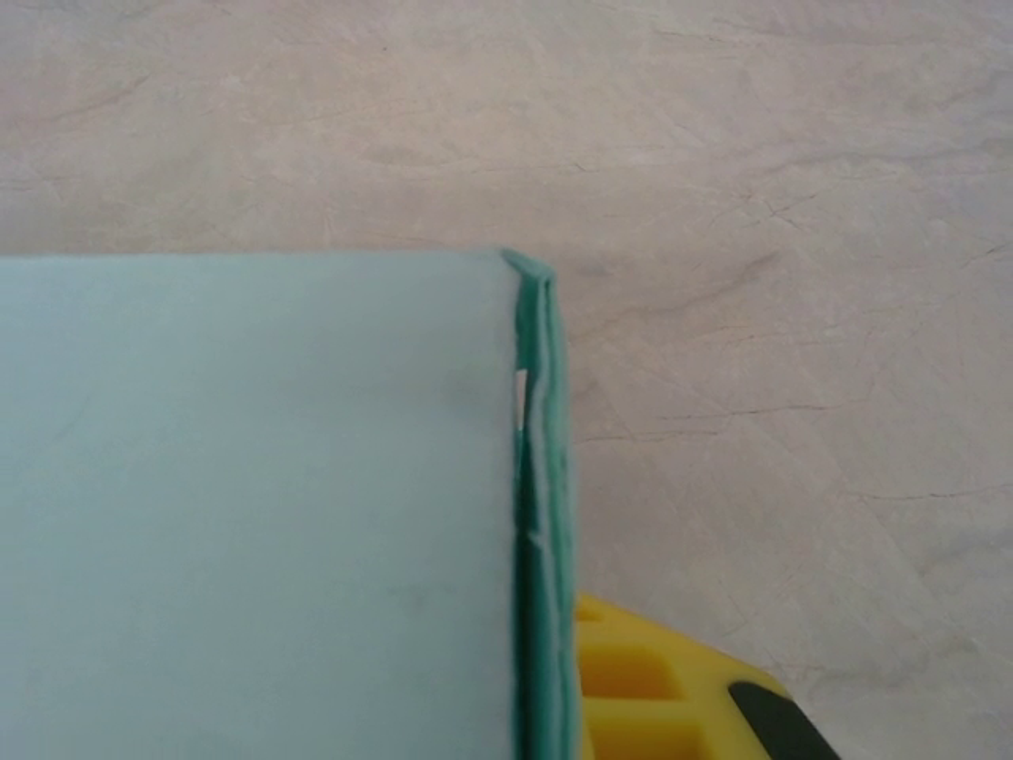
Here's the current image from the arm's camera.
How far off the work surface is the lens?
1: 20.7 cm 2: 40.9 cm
1
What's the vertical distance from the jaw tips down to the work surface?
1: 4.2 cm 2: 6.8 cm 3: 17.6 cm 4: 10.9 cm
4
